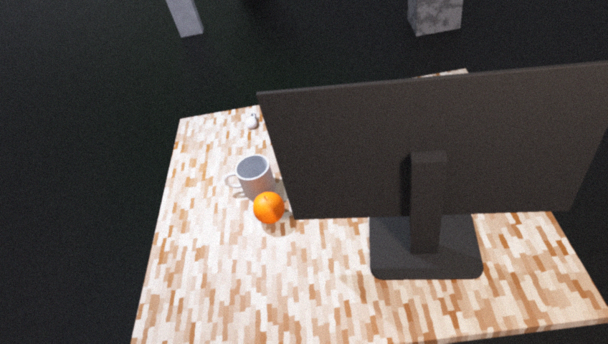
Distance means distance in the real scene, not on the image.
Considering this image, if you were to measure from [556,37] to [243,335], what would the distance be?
254.6 cm

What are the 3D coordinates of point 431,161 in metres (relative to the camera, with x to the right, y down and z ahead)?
(0.203, -0.017, 0.678)

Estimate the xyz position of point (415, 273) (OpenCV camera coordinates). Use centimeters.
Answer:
(22.1, 20.1, 84.4)

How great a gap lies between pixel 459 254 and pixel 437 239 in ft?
0.223

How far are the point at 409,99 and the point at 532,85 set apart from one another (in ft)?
0.543

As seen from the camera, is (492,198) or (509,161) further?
(492,198)

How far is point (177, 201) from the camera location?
1.107 metres

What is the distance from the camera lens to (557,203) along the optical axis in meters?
0.764

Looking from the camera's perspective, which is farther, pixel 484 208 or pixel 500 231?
pixel 500 231

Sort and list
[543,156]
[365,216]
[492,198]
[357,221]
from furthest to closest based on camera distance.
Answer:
[357,221], [365,216], [492,198], [543,156]

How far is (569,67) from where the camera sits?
56.4 cm

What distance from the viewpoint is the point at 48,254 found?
1.997 metres

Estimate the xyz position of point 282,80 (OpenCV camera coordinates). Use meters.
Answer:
(-0.132, -0.571, 2.656)

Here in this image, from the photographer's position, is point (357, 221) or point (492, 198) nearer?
point (492, 198)

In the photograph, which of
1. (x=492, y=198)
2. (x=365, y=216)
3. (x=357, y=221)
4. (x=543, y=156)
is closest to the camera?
(x=543, y=156)

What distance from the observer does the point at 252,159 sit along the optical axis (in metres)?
1.070

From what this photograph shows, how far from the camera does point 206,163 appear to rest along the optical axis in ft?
3.894

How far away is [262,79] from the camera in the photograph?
2.706 m

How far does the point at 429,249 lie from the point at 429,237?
0.041 metres

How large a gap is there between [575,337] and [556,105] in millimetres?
1114

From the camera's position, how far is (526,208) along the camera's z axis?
2.557 feet

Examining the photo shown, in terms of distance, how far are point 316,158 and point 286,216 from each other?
0.316 meters

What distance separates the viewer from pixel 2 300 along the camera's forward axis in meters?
1.860
